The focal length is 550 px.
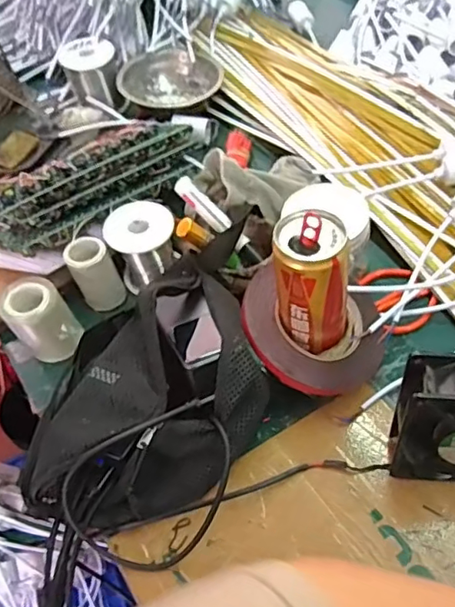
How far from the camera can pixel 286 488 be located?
1.433 feet

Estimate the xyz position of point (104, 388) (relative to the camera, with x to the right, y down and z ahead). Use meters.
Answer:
(-0.100, 0.076, 0.482)

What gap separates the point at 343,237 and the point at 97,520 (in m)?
0.295

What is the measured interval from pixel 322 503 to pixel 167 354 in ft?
0.566

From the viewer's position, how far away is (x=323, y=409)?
482mm

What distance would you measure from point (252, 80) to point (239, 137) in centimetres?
10.1

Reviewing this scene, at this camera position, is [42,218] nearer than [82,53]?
Yes

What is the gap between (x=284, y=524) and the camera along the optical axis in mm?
419

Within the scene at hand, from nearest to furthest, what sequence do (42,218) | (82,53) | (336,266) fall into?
(336,266), (42,218), (82,53)

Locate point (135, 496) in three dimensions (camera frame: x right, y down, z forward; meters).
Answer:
(-0.072, 0.156, 0.434)

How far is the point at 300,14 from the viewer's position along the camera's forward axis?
908mm

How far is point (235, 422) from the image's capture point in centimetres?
44.4

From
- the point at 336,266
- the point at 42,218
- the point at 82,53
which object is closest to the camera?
the point at 336,266

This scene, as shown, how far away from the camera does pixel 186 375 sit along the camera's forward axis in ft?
1.485

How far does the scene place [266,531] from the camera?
16.50 inches

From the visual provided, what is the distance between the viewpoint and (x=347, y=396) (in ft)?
1.586

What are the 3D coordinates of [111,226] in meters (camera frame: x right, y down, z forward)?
(-0.107, -0.065, 0.595)

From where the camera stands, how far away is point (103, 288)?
24.26 inches

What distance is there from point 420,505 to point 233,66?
62.4cm

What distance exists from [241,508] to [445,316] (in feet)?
0.900

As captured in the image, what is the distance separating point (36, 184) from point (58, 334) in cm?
15.1

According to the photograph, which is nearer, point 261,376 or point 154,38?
point 261,376
